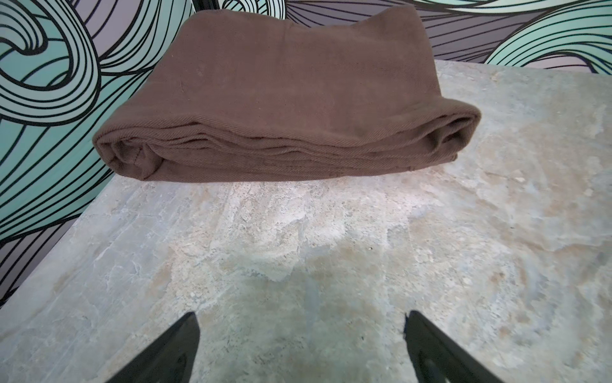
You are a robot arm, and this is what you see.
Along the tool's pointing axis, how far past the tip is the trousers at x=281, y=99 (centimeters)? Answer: 19.3cm along the approach axis.
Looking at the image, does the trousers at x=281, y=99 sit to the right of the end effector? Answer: no
